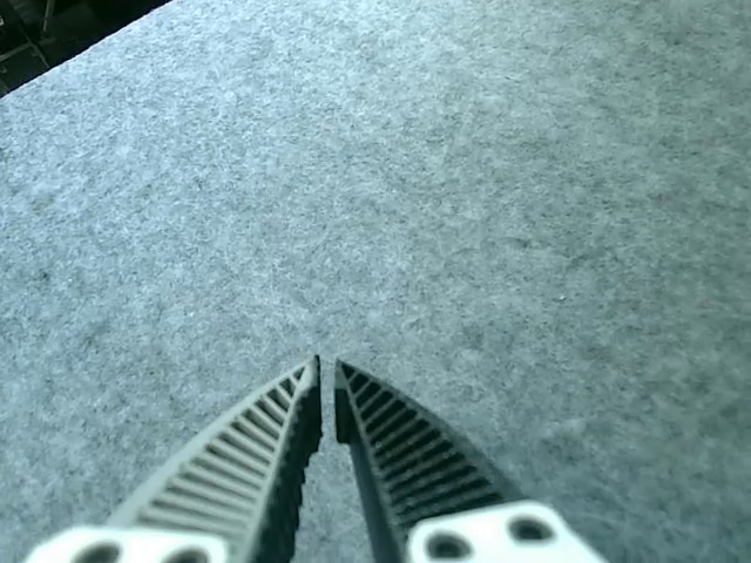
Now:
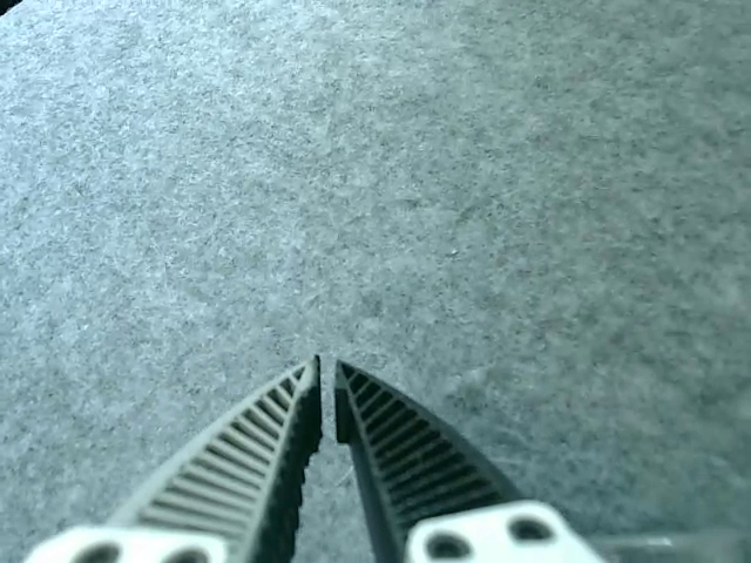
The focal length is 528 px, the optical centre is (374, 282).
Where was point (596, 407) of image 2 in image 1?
[700, 479]
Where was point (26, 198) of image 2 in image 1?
[149, 185]
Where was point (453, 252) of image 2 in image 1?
[561, 298]
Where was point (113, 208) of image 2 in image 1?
[228, 206]
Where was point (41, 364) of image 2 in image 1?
[146, 342]
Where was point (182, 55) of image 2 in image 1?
[309, 72]
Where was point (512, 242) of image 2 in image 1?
[623, 296]
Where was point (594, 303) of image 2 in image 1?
[706, 371]
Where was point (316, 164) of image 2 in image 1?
[428, 192]
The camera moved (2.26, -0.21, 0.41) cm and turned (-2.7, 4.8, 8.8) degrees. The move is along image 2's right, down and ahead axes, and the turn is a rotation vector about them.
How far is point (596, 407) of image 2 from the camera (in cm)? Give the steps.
Same point in image 1: (700, 479)
Lens distortion: small
Corrected for the turn = (700, 479) rotated by (2.7, -4.8, -8.8) degrees = (660, 397)
Shift in x = 660 - 596 = 64 px
Pixels from centre = 660 - 374 = 286 px
Depth = (focal length * move right - pixels from centre * move ahead) / shift = (528 * 2.26 - 286 * 0.41) / 64 = (1193.28 - 117.26) / 64 = 1076.02 / 64 = 16.8 cm
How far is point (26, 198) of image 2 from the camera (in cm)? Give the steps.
Same point in image 1: (149, 185)
Lens distortion: small
Corrected for the turn = (149, 185) rotated by (2.7, -4.8, -8.8) degrees = (78, 196)
Shift in x = 78 - 26 = 52 px
Pixels from centre = 78 - 374 = -296 px
Depth = (focal length * move right - pixels from centre * move ahead) / shift = (528 * 2.26 - (-296) * 0.41) / 52 = (1193.28 - (-121.36)) / 52 = 1314.64 / 52 = 25.3 cm
